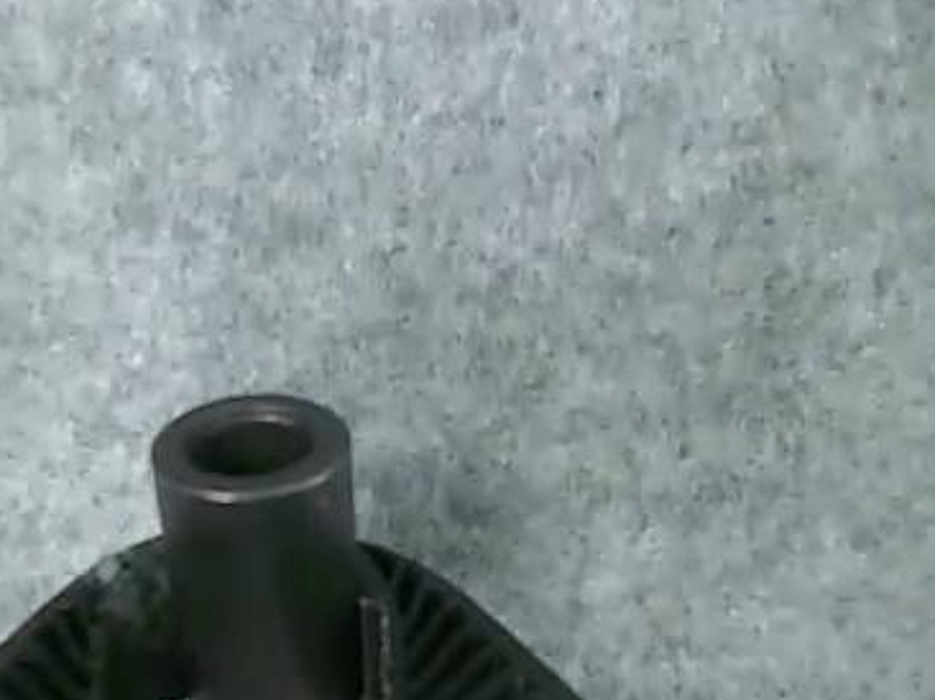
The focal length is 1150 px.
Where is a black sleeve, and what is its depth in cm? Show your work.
Location: (259, 576)
Edges: (176, 602), (363, 572)
Size in the image = √((363 − 176)² + (602 − 572)²) = 189 px
Actual size ≈ 1.9 cm
Distance = focal length × actual size / size in the image = 1150 × 1.9 / 189 = 11.6 cm
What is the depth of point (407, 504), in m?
0.141
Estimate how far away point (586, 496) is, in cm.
14.2
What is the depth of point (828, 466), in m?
0.143
